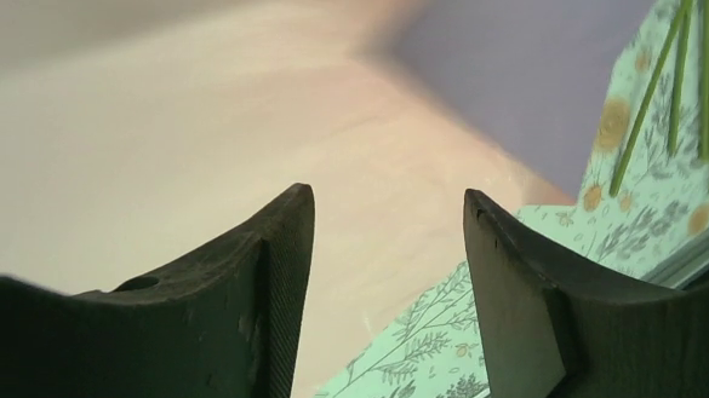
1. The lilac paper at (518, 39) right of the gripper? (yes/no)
yes
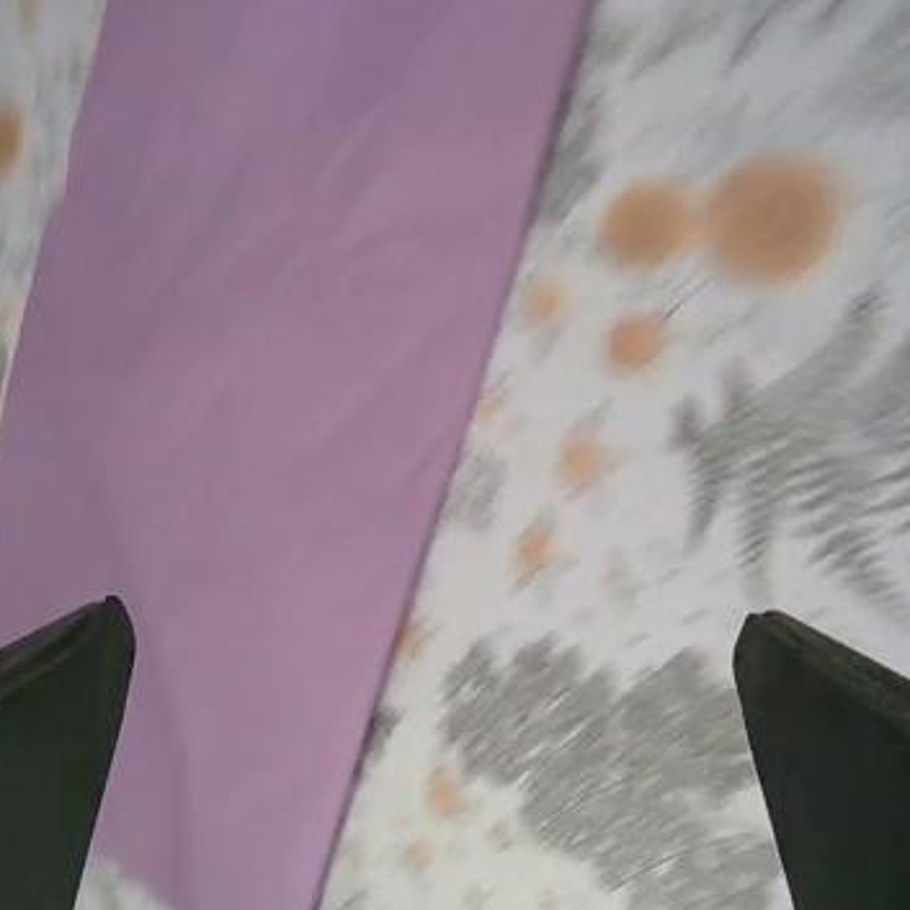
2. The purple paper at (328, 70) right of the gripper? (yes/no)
no
